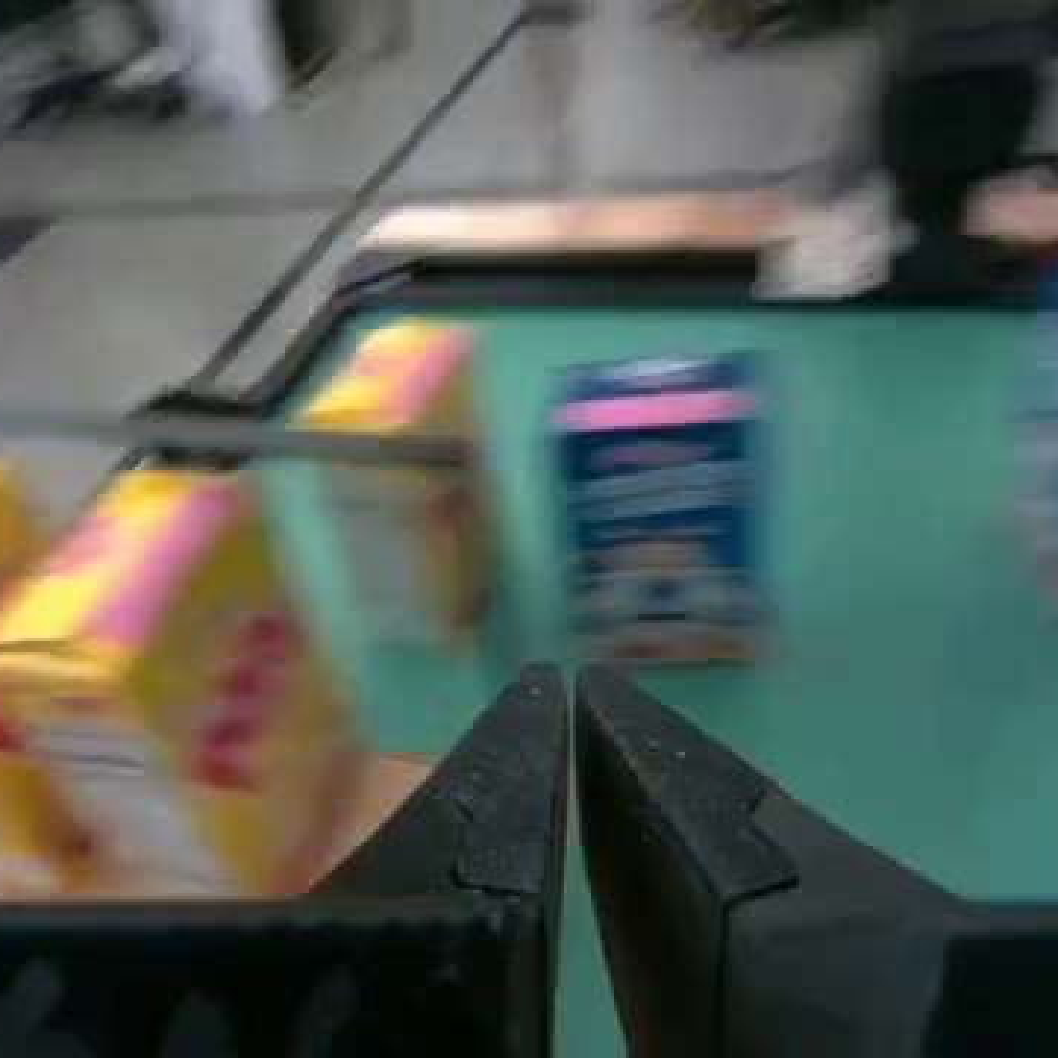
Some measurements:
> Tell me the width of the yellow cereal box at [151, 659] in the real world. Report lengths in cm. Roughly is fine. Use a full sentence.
The estimated width of the yellow cereal box at [151, 659] is 7 centimetres.
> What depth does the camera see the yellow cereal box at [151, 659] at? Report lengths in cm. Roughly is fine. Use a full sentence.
The yellow cereal box at [151, 659] lies at roughly 22 centimetres from the camera.
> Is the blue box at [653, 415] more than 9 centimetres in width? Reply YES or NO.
NO.
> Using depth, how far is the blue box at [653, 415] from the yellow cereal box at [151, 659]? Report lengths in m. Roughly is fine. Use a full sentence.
In the real scene, the blue box at [653, 415] and the yellow cereal box at [151, 659] are separated by 0.18 metres, point to point.
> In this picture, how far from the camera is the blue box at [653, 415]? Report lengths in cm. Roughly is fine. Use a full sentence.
The range from the camera to the blue box at [653, 415] is 31 centimetres.
